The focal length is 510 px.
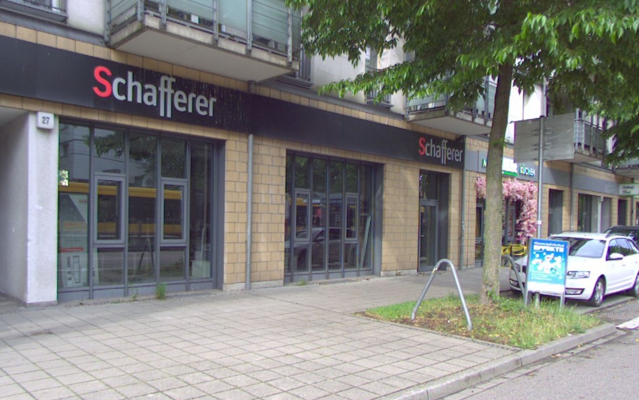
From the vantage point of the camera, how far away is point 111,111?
8482mm

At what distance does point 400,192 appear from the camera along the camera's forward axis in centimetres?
1459

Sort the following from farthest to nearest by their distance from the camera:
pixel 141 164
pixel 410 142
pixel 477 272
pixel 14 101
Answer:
pixel 141 164 → pixel 477 272 → pixel 410 142 → pixel 14 101

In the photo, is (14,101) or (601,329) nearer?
(14,101)

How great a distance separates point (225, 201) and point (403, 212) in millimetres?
6077

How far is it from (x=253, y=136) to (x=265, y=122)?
1.27ft

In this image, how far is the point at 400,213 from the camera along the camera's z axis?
571 inches

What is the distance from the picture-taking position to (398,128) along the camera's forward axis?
1418 centimetres

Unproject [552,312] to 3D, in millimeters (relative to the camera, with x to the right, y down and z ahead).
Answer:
(3731, 1770, 8661)

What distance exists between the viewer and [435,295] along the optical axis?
1028cm

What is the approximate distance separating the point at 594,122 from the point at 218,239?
17564mm

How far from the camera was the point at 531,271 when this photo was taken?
30.2ft

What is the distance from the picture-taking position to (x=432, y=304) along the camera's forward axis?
919 centimetres

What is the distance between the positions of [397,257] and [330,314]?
22.0ft

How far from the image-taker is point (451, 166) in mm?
16522

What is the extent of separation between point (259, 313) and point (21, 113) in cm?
490

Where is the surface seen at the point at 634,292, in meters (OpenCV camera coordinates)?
(7.50, 2.17, 13.10)

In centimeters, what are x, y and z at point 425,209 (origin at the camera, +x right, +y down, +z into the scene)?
(358, 32, 1818)

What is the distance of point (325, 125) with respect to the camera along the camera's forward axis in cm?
1213

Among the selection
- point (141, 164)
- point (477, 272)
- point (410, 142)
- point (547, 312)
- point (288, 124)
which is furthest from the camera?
point (141, 164)

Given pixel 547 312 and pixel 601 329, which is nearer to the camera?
pixel 601 329

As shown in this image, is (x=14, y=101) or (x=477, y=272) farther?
(x=477, y=272)

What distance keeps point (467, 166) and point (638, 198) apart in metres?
19.3
